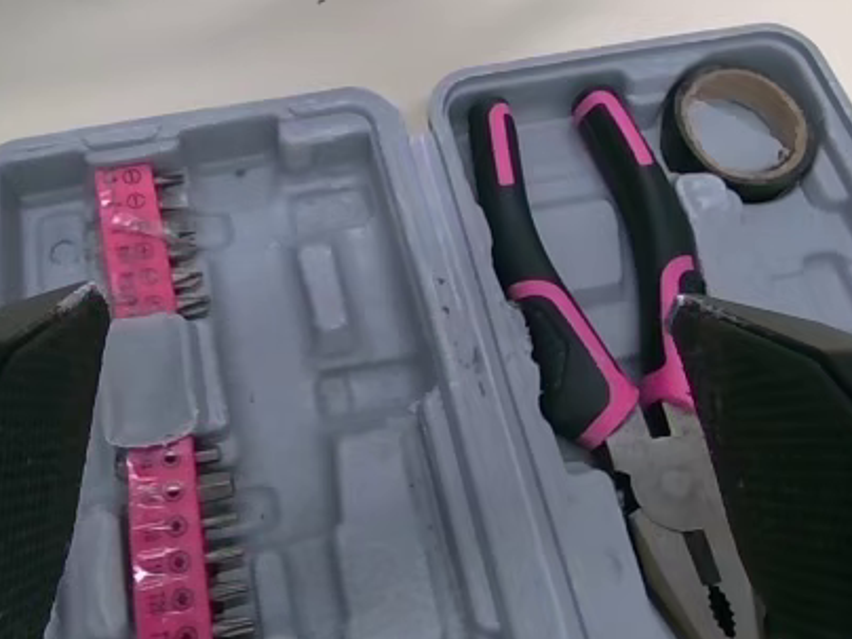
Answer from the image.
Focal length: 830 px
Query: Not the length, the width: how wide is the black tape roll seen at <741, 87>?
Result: about 4.2 centimeters
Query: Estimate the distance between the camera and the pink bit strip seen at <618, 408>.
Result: about 18.9 centimeters
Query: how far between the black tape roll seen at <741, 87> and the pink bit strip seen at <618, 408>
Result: about 11.1 centimeters
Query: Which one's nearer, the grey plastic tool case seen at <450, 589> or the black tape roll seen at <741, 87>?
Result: the grey plastic tool case
